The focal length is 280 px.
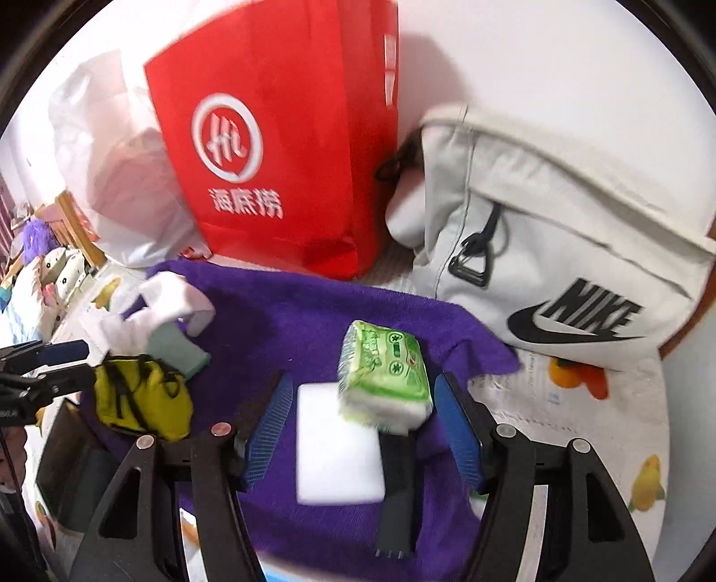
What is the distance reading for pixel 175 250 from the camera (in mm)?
305

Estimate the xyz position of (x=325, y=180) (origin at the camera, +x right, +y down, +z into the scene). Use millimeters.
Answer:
(-29, -92, 191)

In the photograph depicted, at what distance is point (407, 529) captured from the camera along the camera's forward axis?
12.5 centimetres

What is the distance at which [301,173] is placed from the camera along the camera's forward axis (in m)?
0.190

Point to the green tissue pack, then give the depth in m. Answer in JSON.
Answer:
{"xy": [385, 372], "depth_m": 0.160}

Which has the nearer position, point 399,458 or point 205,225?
point 399,458

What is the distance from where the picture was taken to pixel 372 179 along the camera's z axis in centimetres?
21.8

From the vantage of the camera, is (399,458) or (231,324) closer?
(399,458)

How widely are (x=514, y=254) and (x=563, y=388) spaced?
0.139 metres

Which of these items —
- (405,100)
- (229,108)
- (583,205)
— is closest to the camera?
(583,205)

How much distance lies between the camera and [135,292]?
28.9 cm

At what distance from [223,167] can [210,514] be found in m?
0.255

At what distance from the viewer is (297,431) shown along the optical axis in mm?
157

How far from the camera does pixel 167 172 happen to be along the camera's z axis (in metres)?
0.263

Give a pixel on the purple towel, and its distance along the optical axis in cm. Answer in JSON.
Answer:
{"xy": [313, 314], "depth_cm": 24.5}

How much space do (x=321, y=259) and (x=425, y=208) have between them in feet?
0.349

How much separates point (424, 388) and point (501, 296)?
92 millimetres

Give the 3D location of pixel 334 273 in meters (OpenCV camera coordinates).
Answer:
(-0.028, -0.030, 0.262)

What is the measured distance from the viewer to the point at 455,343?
194 mm
